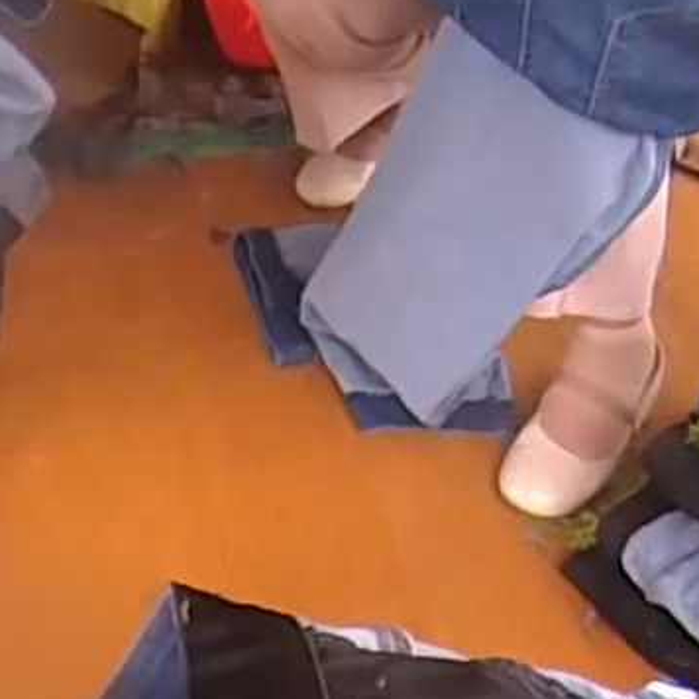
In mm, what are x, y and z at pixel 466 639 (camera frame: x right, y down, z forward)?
(100, 248, 1009)

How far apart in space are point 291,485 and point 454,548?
0.549 ft

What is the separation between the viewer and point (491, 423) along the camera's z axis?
1176 mm

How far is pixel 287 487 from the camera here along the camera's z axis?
1121 mm

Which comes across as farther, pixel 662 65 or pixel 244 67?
pixel 244 67

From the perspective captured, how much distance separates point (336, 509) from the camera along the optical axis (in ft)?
3.63

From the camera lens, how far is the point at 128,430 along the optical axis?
3.774 ft

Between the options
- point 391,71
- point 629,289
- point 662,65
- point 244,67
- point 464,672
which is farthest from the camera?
point 244,67

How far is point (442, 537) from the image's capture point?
1079 millimetres

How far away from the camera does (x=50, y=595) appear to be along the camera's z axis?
3.373 feet

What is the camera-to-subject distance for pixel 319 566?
106.4 centimetres

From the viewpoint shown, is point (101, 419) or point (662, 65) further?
point (101, 419)

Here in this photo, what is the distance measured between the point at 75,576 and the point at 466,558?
13.58 inches

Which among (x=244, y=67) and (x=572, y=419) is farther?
(x=244, y=67)

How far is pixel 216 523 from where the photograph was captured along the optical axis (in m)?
1.09

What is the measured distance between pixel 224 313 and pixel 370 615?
1.260ft

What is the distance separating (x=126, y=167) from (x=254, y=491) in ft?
1.53

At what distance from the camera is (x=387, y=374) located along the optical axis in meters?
1.15

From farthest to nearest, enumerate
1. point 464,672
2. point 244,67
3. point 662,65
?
point 244,67
point 662,65
point 464,672

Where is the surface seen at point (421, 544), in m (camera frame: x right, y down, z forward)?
(0.065, 0.178, 1.075)

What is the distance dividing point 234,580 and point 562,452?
0.33m

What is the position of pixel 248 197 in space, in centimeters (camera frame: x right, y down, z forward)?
(-11.6, -17.4, 137.2)

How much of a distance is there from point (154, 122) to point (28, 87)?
0.57 metres
